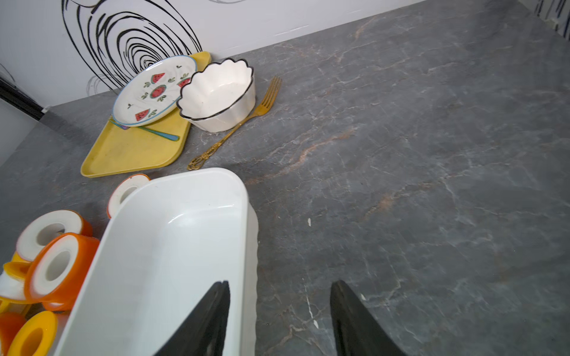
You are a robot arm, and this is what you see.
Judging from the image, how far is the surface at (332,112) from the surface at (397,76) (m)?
0.109 m.
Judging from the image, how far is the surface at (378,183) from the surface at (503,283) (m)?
0.121 m.
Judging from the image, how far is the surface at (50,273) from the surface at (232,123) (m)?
0.285 m.
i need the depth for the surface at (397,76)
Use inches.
11.7 in.
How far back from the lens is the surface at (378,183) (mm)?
229 mm.
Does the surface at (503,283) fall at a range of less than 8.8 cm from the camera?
Nope.
